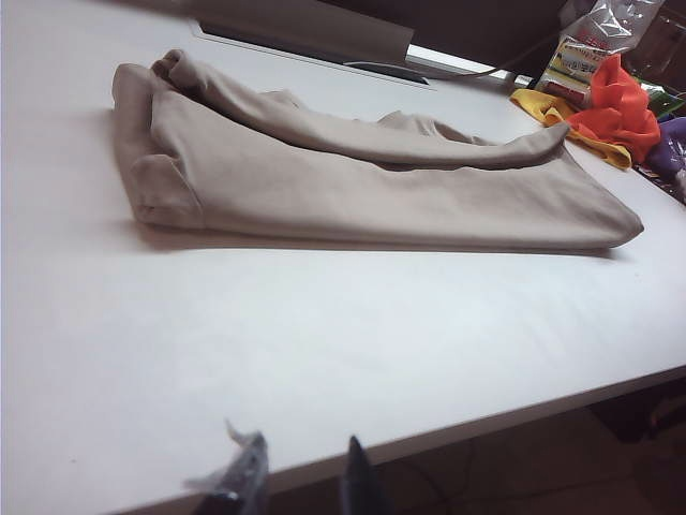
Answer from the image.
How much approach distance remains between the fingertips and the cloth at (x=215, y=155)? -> Approximately 25.6 cm
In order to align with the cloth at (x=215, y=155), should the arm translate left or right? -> Left
